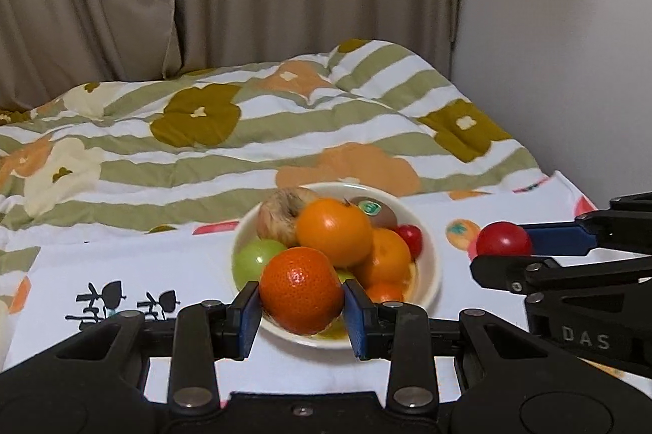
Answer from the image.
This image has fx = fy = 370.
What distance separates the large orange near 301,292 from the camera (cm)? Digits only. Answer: 13.0
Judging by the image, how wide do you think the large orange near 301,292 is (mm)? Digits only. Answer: 32
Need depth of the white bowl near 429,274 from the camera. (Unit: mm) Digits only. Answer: 318
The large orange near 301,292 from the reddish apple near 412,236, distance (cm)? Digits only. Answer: 23.2
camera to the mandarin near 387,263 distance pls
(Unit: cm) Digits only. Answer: 30.6
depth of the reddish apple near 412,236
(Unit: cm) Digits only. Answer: 33.8
